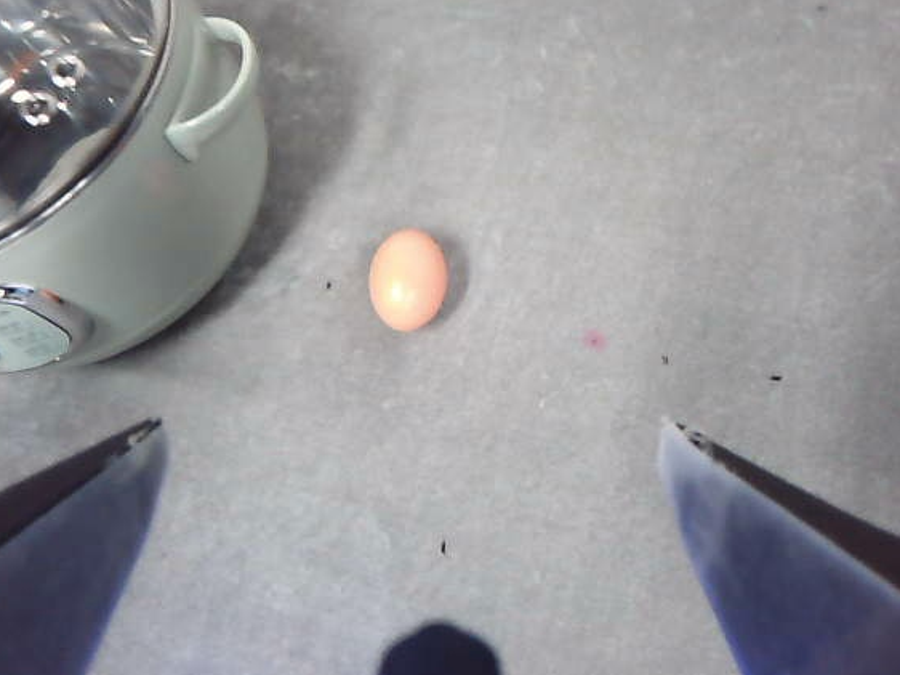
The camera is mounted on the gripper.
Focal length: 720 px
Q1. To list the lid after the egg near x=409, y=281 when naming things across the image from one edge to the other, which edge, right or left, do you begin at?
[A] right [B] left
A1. A

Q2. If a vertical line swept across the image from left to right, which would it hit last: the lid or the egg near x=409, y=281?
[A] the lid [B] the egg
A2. B

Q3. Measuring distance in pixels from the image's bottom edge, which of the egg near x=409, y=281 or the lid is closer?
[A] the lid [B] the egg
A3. B

